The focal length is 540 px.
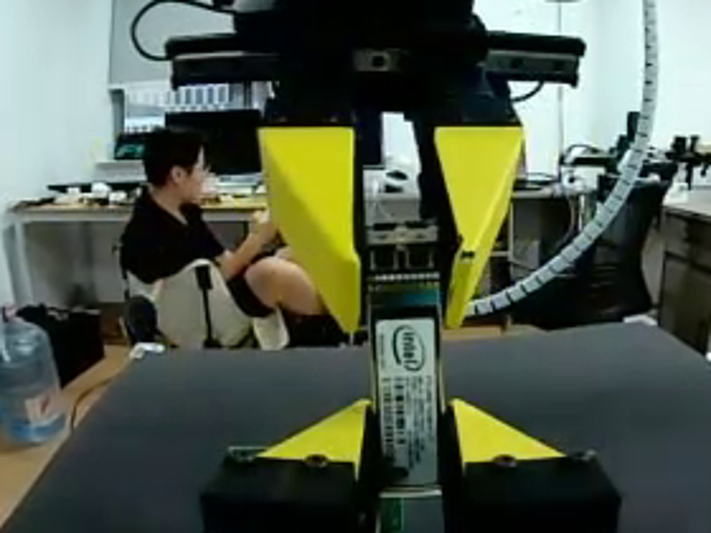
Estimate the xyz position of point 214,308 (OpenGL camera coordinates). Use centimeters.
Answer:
(-45.1, -13.9, -167.0)

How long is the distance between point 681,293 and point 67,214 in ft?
8.972

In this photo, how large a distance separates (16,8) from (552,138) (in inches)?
122.27

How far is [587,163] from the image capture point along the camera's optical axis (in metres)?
2.365

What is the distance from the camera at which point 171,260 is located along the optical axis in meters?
1.564

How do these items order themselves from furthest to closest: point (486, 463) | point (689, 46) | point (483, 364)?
point (689, 46)
point (483, 364)
point (486, 463)

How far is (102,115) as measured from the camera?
3.041 meters

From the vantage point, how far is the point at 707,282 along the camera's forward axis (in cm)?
166.0

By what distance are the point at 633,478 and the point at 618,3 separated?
10.343 ft

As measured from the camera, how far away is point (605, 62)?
2.731 metres

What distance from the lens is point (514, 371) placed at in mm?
568

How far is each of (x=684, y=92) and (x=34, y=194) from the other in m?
3.869

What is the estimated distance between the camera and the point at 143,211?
156.1 cm

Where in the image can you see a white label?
[407, 379]

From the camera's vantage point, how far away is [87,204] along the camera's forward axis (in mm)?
2407

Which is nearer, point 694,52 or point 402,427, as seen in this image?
point 402,427

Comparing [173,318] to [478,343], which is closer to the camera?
[478,343]

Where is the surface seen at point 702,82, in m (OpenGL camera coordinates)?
(2.160, 1.111, -2.686)
